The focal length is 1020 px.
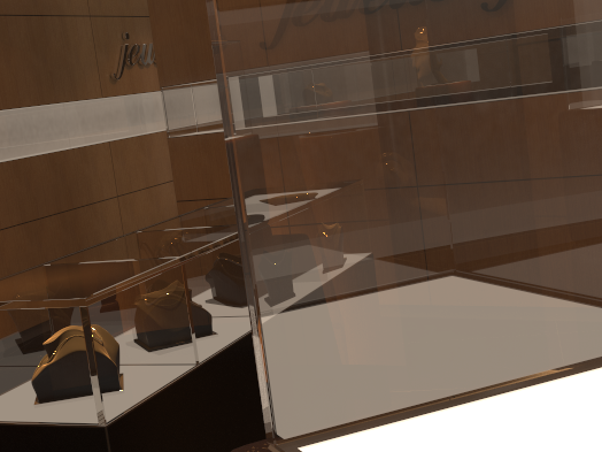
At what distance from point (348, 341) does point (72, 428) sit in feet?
8.29

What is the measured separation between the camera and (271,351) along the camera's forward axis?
0.64 metres

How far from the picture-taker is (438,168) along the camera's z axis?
1.38 ft

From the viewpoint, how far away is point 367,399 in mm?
522

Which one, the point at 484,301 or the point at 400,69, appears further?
the point at 400,69

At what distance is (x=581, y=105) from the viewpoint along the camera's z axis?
34cm

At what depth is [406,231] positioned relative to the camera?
455 millimetres

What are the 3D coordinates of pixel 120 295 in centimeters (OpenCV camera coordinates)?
(-54, 20, 298)

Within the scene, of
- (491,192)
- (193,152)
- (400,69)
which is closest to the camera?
(491,192)

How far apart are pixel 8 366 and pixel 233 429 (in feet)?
3.09

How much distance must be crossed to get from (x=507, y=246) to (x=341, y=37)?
144 mm

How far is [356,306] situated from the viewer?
51cm

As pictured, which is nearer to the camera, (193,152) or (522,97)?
(522,97)

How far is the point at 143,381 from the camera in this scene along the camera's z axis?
3072mm

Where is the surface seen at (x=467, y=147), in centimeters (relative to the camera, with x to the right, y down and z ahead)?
(6, -3, 40)

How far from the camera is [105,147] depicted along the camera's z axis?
9245 millimetres

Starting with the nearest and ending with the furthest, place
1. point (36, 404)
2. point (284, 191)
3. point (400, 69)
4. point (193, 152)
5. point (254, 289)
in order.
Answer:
point (400, 69)
point (284, 191)
point (254, 289)
point (36, 404)
point (193, 152)

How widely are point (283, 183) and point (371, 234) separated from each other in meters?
0.10

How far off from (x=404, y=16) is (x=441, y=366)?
0.15 m

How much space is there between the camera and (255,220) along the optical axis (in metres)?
0.62

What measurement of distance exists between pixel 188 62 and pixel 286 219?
744 centimetres

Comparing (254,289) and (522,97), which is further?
(254,289)

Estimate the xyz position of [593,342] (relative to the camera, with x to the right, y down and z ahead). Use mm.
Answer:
(98, 39, 352)
